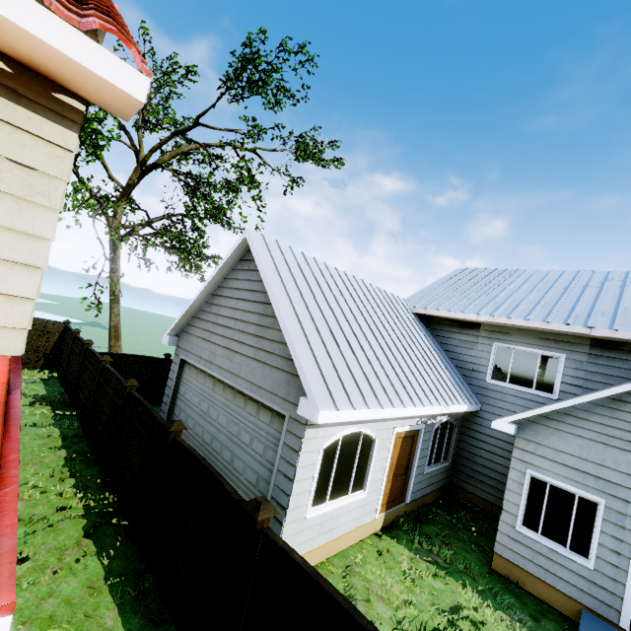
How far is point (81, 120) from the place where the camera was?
262 centimetres

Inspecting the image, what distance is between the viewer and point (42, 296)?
57.1 m

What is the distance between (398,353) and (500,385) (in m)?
4.43

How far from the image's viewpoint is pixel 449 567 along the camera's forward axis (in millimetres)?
7211

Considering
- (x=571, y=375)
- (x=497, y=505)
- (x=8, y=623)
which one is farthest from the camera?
(x=497, y=505)

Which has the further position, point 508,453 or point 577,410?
point 508,453

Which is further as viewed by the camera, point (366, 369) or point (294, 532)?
point (366, 369)

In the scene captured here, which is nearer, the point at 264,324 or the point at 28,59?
the point at 28,59

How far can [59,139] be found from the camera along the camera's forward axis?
2.54 metres

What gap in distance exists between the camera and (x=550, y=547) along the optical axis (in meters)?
6.78

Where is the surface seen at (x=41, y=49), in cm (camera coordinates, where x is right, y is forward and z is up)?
(-186, 215, 181)

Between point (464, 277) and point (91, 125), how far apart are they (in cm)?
1551

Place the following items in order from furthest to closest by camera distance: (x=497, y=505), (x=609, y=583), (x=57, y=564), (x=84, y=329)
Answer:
(x=84, y=329)
(x=497, y=505)
(x=609, y=583)
(x=57, y=564)

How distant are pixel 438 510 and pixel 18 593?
9756mm

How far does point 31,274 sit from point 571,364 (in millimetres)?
12240

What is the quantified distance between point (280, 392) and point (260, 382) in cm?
68

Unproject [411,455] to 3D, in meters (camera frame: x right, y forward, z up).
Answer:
(2.67, 8.77, -3.88)

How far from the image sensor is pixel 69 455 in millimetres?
8281

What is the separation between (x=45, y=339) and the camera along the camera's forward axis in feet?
48.4

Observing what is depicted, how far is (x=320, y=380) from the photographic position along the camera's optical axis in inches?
221

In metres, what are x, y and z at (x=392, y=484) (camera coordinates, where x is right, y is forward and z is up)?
(2.03, 8.26, -4.43)

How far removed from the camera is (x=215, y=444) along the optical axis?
24.9 feet

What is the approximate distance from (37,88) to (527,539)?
1071 centimetres
